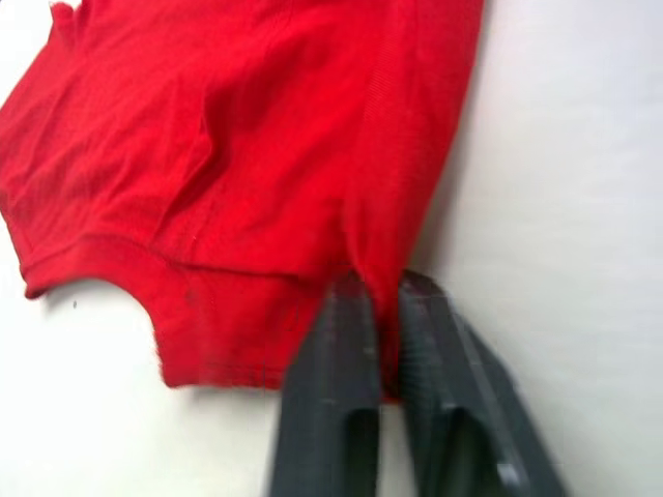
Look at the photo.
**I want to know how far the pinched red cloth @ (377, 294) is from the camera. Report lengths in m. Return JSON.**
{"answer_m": 0.083}

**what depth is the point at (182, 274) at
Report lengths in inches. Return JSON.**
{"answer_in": 5.3}

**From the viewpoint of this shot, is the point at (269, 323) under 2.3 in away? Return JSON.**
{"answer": false}

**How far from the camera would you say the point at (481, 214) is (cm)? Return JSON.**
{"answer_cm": 9.4}

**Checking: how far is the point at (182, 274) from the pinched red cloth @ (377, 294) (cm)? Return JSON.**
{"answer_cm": 7.8}

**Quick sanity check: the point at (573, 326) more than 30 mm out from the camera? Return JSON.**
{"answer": true}

